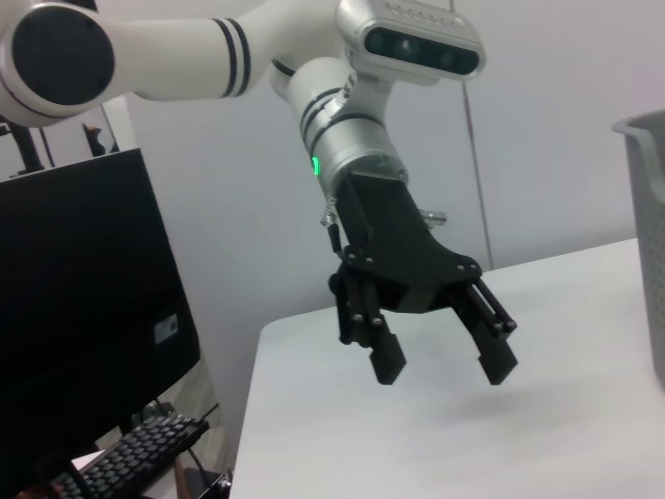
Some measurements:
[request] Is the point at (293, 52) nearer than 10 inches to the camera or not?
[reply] No.
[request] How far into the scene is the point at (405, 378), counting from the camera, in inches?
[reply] 21.2 inches.
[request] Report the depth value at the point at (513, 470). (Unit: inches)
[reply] 15.6 inches.
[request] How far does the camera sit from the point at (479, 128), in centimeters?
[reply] 73.2 centimeters.
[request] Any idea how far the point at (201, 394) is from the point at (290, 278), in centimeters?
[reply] 148.7 centimeters.
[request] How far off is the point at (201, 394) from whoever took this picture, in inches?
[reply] 84.3 inches.
